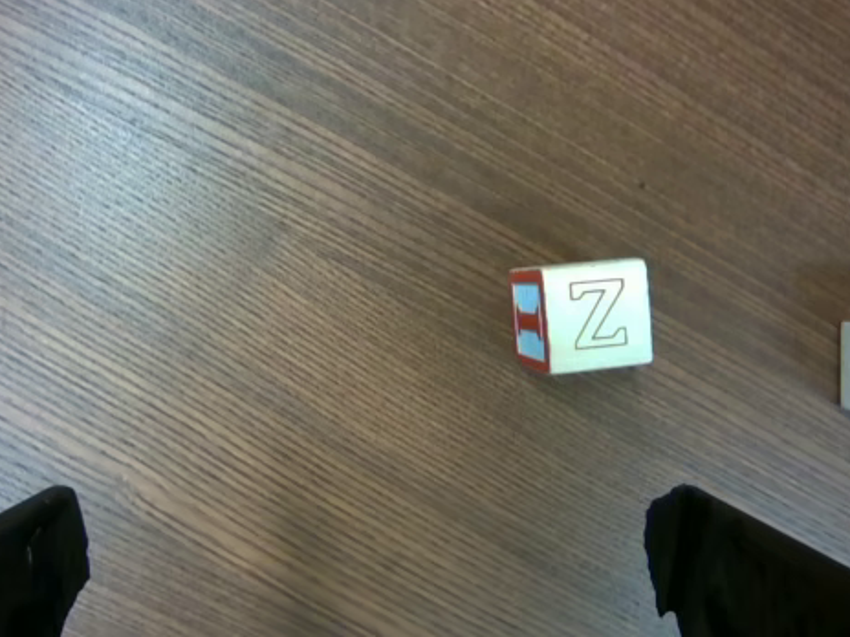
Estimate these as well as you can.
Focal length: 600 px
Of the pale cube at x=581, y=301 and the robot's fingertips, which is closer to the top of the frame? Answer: The pale cube at x=581, y=301.
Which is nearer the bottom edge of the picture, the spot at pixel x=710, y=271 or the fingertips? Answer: The fingertips.
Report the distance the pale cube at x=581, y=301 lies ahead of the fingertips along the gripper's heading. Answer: About 7.7 cm.
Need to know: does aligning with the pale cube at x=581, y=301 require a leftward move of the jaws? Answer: No.
